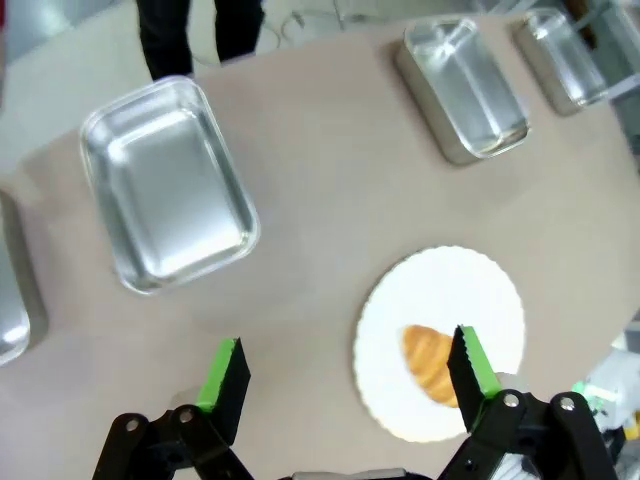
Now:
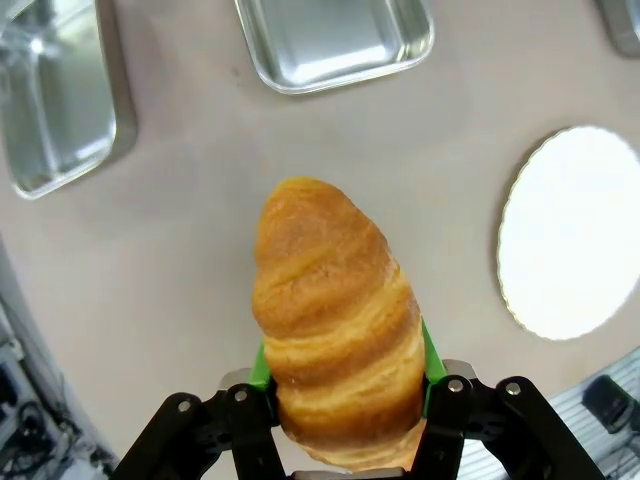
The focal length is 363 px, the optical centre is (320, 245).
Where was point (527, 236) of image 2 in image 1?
[383, 362]
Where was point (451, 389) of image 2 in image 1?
on the gripper
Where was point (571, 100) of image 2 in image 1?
[406, 231]
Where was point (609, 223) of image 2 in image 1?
[470, 324]
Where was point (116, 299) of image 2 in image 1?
[54, 457]
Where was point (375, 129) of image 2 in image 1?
[229, 304]
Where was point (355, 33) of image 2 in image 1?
[202, 225]
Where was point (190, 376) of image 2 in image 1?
out of view
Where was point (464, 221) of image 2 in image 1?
[322, 363]
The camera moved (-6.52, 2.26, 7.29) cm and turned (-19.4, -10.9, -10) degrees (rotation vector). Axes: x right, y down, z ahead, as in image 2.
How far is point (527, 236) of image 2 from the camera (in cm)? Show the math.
Match in image 1: (383, 362)
Lens distortion: too large to triangulate
Depth ≈ 29.7 cm
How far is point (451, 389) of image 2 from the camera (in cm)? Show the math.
Match in image 1: it moves with the camera, so can't triangulate
Depth ≈ 9.4 cm
